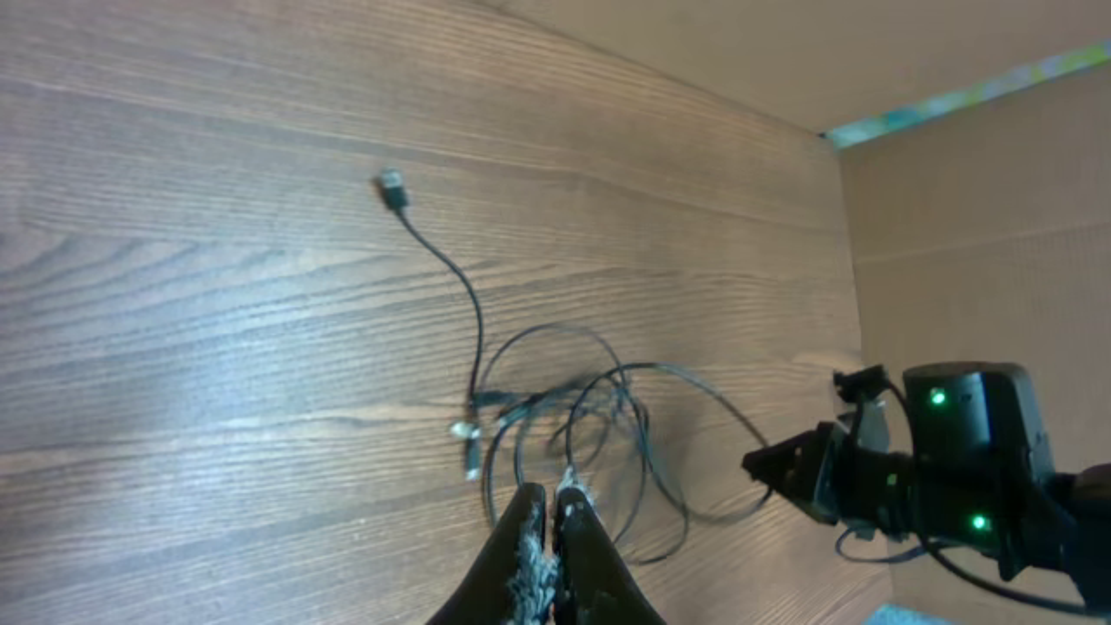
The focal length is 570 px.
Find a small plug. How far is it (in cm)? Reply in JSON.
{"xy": [391, 183], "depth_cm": 46.6}
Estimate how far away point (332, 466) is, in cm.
41.0
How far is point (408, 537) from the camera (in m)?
0.440
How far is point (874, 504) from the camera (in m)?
0.420
